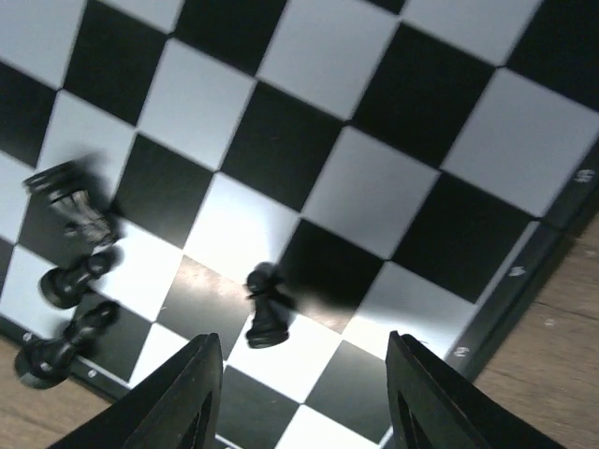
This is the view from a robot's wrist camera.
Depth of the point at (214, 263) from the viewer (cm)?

About 12.8 cm.

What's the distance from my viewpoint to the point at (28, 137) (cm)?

About 13.2 cm from the camera.

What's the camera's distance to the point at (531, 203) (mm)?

About 108 mm from the camera.

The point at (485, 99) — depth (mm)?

Looks like 104 mm.

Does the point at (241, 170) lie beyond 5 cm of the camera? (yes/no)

yes

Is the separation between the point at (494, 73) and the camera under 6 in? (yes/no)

yes

